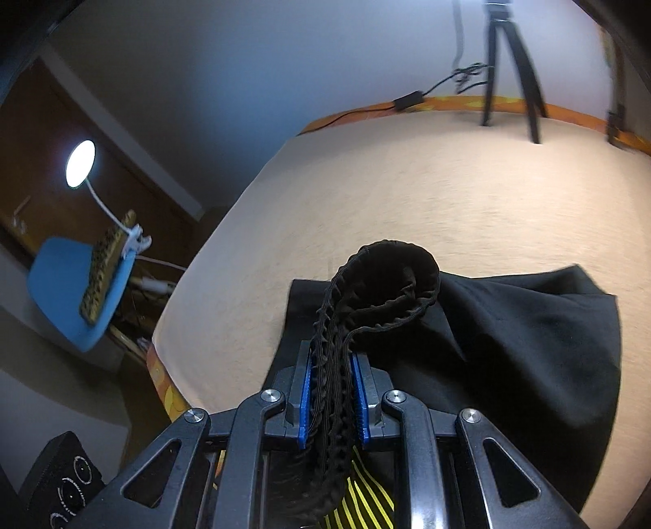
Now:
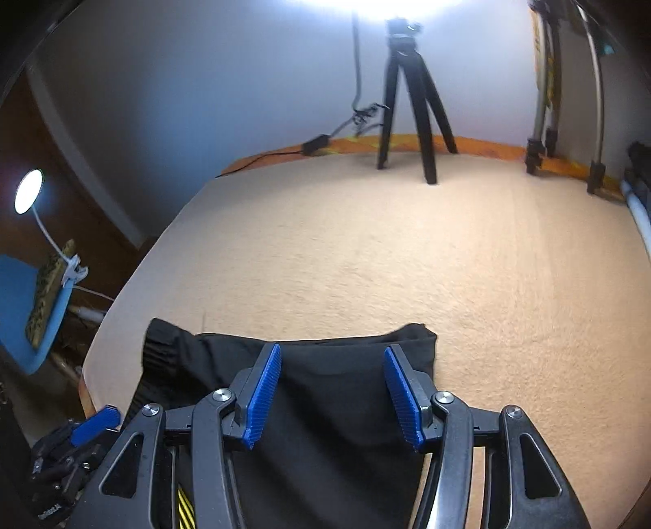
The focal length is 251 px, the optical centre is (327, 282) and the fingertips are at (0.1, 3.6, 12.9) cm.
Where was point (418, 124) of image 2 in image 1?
[523, 86]
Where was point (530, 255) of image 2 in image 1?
[626, 215]
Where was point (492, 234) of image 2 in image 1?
[596, 192]
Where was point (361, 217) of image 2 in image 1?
[475, 168]
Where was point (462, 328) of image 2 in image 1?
[593, 270]
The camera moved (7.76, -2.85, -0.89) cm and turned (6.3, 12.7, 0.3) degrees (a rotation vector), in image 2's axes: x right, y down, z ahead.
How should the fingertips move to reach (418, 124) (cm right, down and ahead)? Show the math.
Same point in image 1: (523, 86)
Lens distortion: too large to triangulate
Depth ≈ 22.2 cm
Right of the camera ≈ 10.0 cm
Down from the camera ≈ -17.4 cm
From the fingertips = (right, down, depth) − fingertips = (10.0, -17.4, 22.2) − (0.1, 3.6, 12.9) = (9.9, -21.0, 9.3) cm
Between the fingers? no
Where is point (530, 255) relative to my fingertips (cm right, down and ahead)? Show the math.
Same point in image 1: (626, 215)
Lens distortion: too large to triangulate
Depth ≈ 17.0 cm
Right of the camera ≈ 18.2 cm
Down from the camera ≈ -2.4 cm
From the fingertips = (right, down, depth) − fingertips = (18.2, -2.4, 17.0) − (0.1, 3.6, 12.9) = (18.1, -6.0, 4.1) cm
Between the fingers? no
